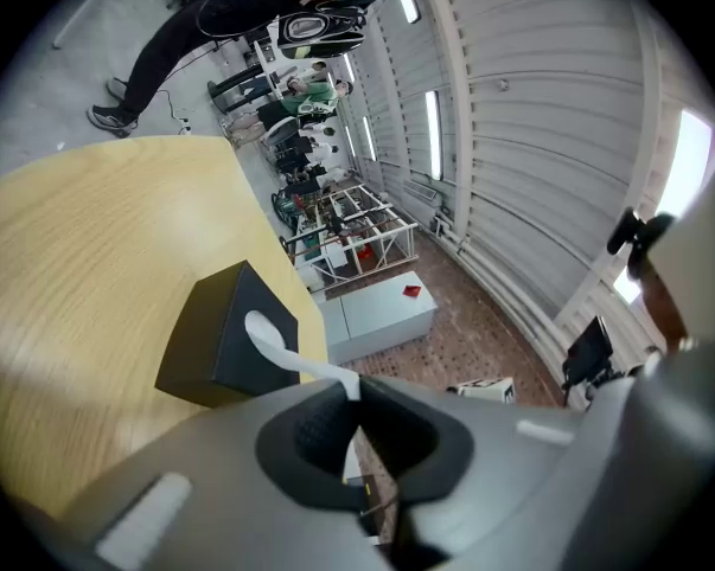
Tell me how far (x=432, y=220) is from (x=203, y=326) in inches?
133.22

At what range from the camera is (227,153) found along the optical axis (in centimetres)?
25.6

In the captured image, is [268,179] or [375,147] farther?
[375,147]

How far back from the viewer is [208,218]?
0.192 meters

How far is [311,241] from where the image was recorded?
9.883ft

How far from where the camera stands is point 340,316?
66.33 inches

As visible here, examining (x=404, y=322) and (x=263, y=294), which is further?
(x=404, y=322)

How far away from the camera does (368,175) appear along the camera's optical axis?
15.236 feet

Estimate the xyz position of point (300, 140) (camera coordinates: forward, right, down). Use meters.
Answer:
(3.050, -1.177, -3.050)

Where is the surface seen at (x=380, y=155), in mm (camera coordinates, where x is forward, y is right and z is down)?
(4229, 620, -3530)

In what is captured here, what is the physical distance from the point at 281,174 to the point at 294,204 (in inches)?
67.33

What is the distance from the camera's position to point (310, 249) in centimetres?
218.6

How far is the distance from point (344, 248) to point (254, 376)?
2.361 meters

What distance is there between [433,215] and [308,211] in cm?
279.5

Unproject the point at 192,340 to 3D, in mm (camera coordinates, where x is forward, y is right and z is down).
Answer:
(101, -122, 41)

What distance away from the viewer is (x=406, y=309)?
1567 mm

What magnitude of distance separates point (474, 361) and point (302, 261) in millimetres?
2464

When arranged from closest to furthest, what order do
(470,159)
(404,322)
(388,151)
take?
(404,322) → (470,159) → (388,151)

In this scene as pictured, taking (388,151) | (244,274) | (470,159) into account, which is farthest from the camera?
(388,151)

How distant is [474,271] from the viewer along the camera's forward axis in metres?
2.138

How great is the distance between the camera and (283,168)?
11.735 ft

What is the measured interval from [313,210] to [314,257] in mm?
2088

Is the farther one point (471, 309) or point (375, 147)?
point (375, 147)
